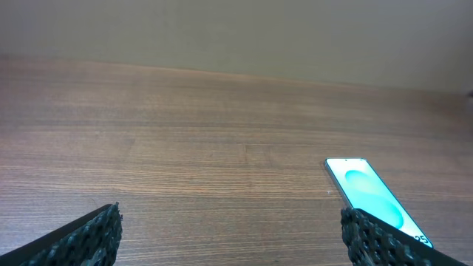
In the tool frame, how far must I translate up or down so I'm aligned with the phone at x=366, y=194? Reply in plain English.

The TCP, moving up or down in the gripper frame to center on the phone at x=366, y=194, needs to go 13.6 centimetres down.

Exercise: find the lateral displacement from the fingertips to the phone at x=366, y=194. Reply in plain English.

Roughly 17.0 centimetres to the right for the phone at x=366, y=194.

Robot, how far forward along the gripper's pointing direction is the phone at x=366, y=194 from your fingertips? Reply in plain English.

I'd say 17.4 centimetres.

